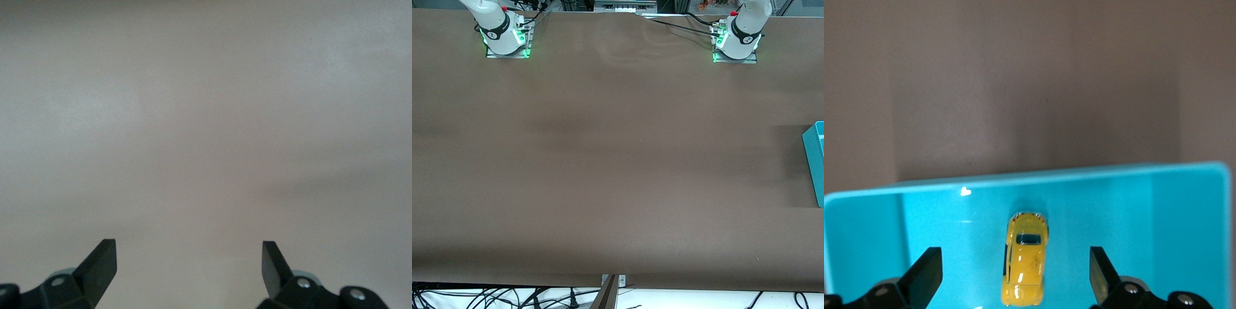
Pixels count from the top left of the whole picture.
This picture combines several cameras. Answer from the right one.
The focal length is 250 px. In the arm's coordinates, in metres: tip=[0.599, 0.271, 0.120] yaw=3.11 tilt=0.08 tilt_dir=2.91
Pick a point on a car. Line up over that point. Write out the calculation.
Car: at (1024, 259)
Spot straight below the gripper: (1014, 200)
Gap right in the picture: about 0.010 m
Gap up in the picture: about -0.048 m
Picture right, in the arm's axes = (cos(yaw), sin(yaw)) = (cos(3.11), sin(3.11)) = (-1.000, 0.032)
Picture up, in the arm's axes = (-sin(yaw), cos(yaw)) = (-0.032, -1.000)
Move = gap right * picture right + gap up * picture up = 0.010 * (-1.000, 0.032) + (-0.048) * (-0.032, -1.000) = (-0.008, 0.048) m
New position = tip + move = (0.599, 0.271) + (-0.008, 0.048) = (0.591, 0.319) m
Length of the move = sqrt((-0.008)^2 + 0.048^2) = 0.049 m
Lined up before moving (within 0.02 m)? 0.049 >= 0.02, so no
